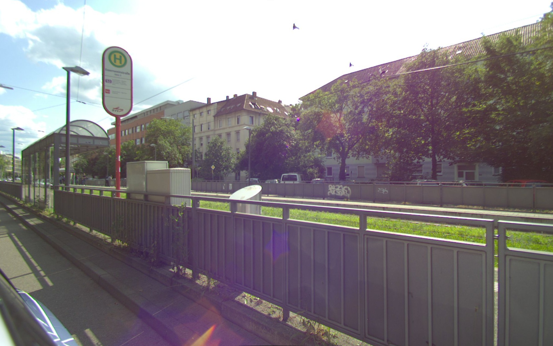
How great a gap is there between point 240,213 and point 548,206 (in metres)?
10.8

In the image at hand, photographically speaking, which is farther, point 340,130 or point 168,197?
point 340,130

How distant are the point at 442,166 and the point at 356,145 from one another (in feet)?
38.7

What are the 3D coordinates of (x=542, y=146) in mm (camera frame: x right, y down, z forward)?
(15219, -1383, 16160)

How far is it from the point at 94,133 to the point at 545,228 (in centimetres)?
1419

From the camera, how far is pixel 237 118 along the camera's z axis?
61.4m

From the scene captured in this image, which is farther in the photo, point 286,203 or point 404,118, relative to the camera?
point 404,118

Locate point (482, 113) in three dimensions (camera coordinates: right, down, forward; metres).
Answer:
(13.62, -3.67, 18.58)

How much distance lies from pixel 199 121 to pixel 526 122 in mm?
63400

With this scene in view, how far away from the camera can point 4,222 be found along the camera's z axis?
984 centimetres

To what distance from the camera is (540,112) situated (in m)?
17.5

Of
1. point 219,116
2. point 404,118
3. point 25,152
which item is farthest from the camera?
point 219,116

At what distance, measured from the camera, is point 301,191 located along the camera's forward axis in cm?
1670

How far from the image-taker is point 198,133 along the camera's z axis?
70.3m

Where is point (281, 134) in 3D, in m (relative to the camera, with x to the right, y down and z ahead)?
(1.09, -4.45, 35.07)

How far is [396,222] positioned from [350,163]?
34249mm

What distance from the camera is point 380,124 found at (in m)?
27.1

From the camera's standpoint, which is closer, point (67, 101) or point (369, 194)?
point (67, 101)

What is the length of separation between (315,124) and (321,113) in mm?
3548

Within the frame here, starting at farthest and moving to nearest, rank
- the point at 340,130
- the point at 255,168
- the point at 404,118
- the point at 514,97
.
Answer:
the point at 255,168 > the point at 340,130 > the point at 404,118 > the point at 514,97

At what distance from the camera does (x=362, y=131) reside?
82.4 ft

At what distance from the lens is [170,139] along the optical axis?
51757 millimetres

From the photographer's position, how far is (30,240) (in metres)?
6.81
